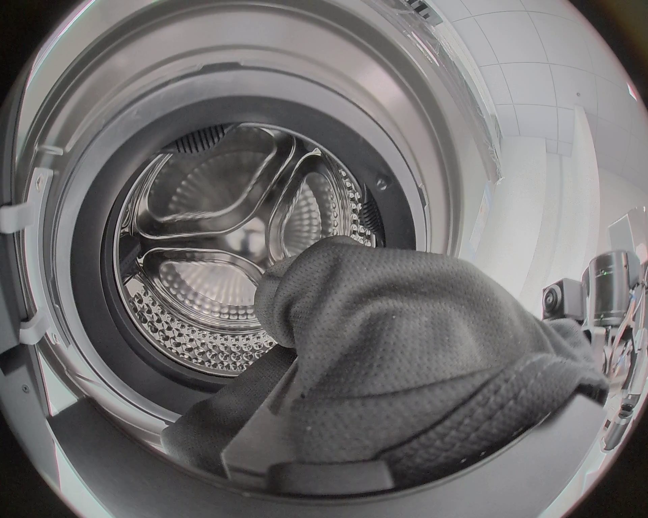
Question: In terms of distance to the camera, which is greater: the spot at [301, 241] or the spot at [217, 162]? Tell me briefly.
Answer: Looks like the spot at [301, 241].

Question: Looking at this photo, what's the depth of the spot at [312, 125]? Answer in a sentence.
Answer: Its depth is about 9.8 cm.

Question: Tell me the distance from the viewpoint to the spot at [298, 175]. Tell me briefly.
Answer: About 37.4 cm.

